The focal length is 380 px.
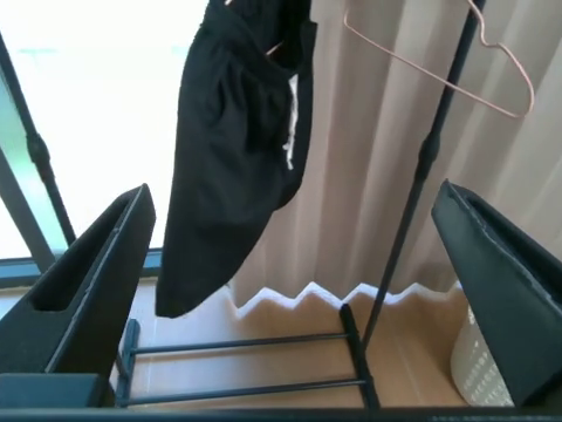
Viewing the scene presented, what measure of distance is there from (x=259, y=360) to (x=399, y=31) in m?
1.057

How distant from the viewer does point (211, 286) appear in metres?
0.713

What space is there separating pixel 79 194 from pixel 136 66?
514mm

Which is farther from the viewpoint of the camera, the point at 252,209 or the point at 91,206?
the point at 91,206

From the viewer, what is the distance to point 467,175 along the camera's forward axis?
117.3 centimetres

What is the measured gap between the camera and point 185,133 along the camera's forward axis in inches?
19.25

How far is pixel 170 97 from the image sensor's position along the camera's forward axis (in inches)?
43.68

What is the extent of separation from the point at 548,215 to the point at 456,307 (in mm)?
466

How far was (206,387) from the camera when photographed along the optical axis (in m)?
1.210

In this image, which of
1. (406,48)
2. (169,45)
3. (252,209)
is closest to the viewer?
(252,209)

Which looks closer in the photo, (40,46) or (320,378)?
(40,46)

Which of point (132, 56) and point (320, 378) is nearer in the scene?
point (132, 56)

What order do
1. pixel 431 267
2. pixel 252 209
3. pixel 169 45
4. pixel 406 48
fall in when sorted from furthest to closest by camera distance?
1. pixel 431 267
2. pixel 169 45
3. pixel 406 48
4. pixel 252 209

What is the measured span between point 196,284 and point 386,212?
0.783 m

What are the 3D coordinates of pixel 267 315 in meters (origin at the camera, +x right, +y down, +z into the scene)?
(-0.052, 0.390, 1.421)

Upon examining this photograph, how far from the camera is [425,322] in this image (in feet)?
4.731

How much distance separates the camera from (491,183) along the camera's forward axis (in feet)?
3.811

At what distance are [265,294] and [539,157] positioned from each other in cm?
101.2

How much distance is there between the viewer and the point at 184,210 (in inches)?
21.58

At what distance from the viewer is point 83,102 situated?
108.7 cm

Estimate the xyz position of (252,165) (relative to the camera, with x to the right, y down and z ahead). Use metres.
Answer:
(-0.051, -0.079, 0.671)

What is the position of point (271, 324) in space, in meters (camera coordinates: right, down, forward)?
(-0.038, 0.413, 1.395)

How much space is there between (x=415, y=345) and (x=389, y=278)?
0.502 meters
